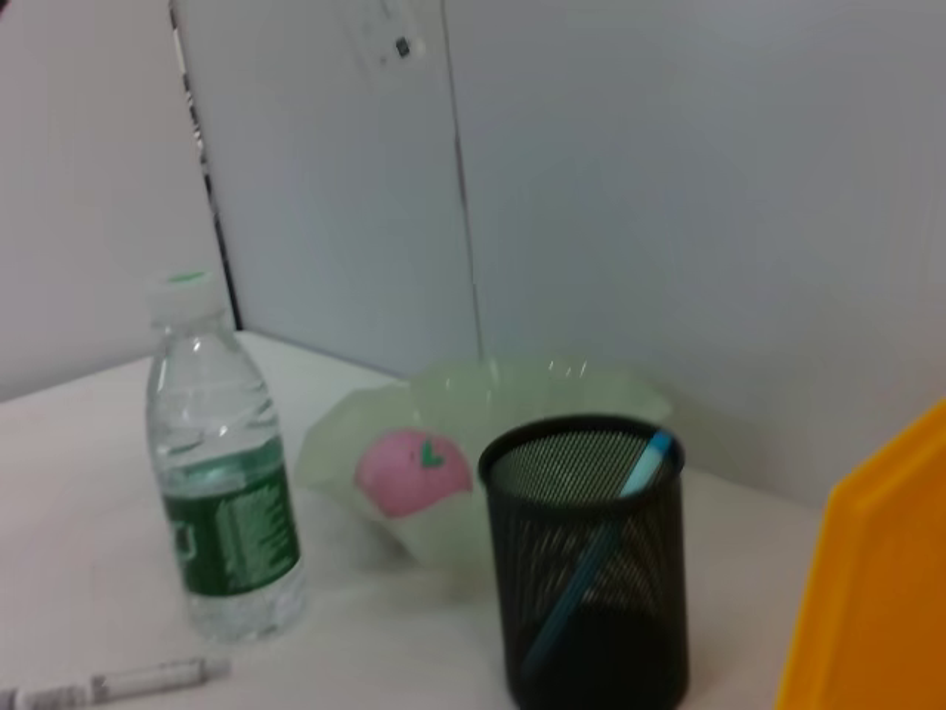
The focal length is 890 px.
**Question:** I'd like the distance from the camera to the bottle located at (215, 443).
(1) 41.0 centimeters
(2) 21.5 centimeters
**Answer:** (1) 41.0 centimeters

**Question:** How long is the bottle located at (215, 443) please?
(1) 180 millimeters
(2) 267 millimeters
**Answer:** (1) 180 millimeters

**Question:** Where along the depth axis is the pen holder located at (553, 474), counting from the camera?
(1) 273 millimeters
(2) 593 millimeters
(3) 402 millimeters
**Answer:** (3) 402 millimeters

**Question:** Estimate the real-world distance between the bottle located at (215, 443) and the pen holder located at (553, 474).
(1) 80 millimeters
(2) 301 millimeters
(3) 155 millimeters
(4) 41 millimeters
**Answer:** (3) 155 millimeters

